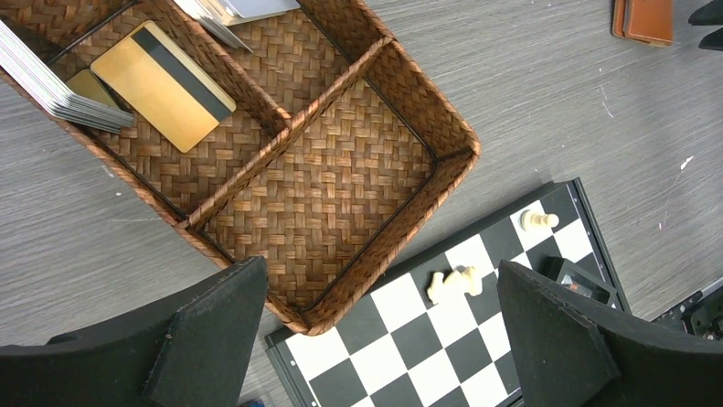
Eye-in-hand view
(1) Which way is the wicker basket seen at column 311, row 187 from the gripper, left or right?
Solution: left
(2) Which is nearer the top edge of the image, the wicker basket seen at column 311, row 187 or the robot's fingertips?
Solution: the wicker basket seen at column 311, row 187
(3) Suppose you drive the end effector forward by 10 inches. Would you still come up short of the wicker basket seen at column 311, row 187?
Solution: no
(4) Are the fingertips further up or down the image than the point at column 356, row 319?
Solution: up
